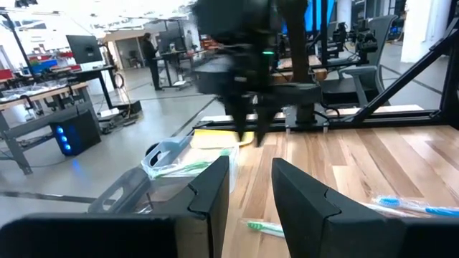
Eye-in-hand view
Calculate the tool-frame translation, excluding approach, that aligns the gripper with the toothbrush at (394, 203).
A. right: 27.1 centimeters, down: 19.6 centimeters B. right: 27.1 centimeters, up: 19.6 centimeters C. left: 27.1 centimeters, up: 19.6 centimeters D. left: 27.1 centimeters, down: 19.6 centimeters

A.

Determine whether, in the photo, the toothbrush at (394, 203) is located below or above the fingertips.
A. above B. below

B.

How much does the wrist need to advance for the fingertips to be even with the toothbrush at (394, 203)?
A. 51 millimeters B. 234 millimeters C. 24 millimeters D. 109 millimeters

B.

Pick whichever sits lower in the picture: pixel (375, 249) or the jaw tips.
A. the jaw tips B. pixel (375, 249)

B.

